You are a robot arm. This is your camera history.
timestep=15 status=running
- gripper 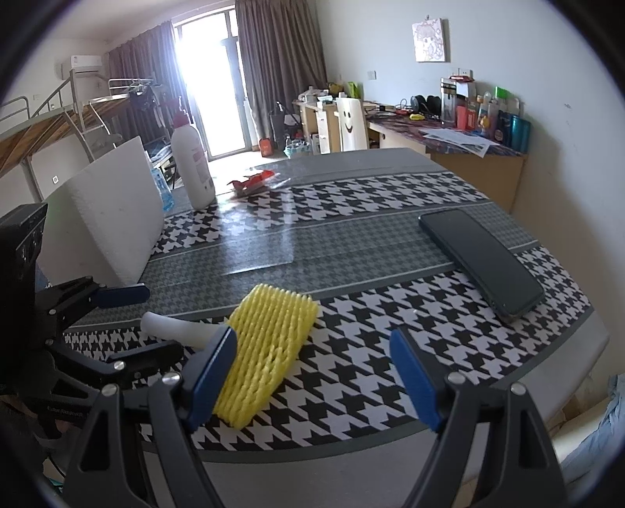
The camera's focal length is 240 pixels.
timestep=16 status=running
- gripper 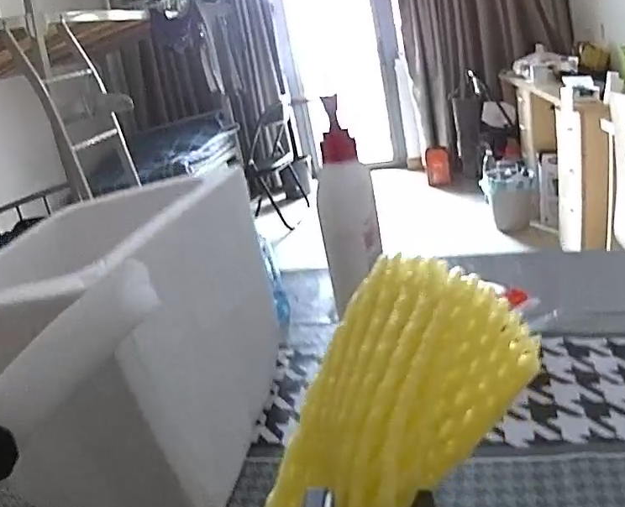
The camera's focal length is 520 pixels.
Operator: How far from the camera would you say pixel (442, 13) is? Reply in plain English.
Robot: The depth of pixel (442, 13) is 328.2 centimeters.
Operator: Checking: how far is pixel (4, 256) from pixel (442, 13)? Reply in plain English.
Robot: Going straight from pixel (4, 256) to pixel (442, 13) covers 359.6 centimeters.
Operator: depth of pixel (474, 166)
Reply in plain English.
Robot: The distance between the lens and pixel (474, 166) is 322.3 centimeters.
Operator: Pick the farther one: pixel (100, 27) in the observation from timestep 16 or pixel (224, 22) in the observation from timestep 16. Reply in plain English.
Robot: Of pixel (100, 27) in the observation from timestep 16 and pixel (224, 22) in the observation from timestep 16, the one farther from the camera is pixel (224, 22) in the observation from timestep 16.
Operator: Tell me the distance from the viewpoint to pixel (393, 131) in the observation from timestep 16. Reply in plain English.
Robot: The depth of pixel (393, 131) in the observation from timestep 16 is 384.6 centimeters.
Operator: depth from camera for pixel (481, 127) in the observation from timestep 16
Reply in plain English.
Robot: The camera is separated from pixel (481, 127) in the observation from timestep 16 by 302.5 centimeters.
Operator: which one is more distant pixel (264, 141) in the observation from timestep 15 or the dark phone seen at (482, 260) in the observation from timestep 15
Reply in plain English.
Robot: Of pixel (264, 141) in the observation from timestep 15 and the dark phone seen at (482, 260) in the observation from timestep 15, the more remote from the camera is pixel (264, 141) in the observation from timestep 15.
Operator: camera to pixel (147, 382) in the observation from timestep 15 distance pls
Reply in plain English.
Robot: The range from the camera to pixel (147, 382) in the observation from timestep 15 is 14.7 centimeters.
